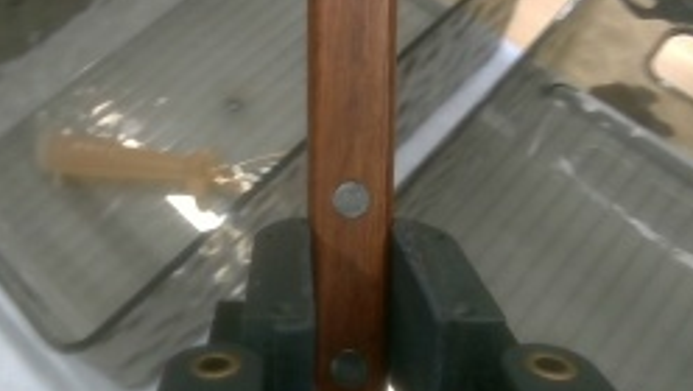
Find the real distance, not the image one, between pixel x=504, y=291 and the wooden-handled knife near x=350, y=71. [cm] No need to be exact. about 20 cm
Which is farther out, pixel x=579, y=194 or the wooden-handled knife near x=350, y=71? pixel x=579, y=194
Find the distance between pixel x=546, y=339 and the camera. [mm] about 259 mm
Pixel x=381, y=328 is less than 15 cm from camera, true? yes
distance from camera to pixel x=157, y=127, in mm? about 297 mm
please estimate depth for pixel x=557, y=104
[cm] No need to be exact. about 32 cm
